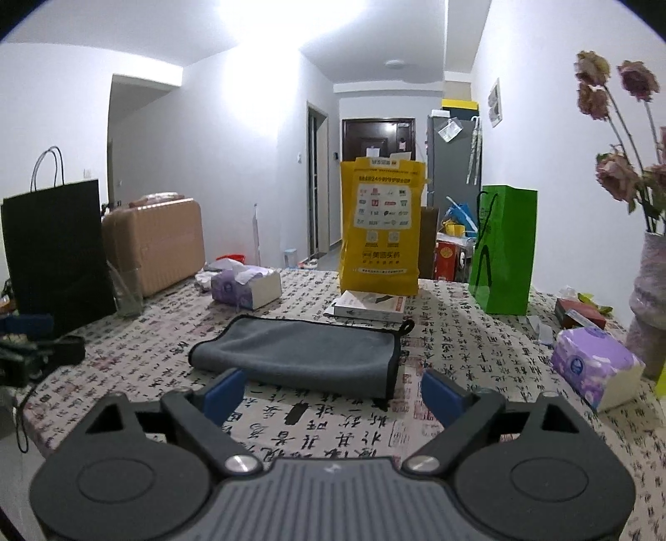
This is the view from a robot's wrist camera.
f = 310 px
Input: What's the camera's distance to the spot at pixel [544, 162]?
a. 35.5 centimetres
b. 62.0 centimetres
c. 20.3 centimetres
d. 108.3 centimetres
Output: d.
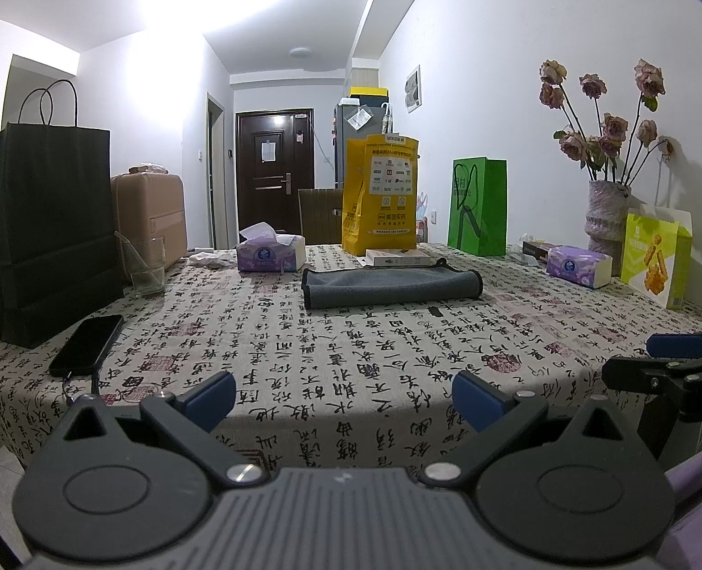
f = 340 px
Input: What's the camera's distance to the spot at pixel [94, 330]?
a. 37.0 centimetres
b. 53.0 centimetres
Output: a.
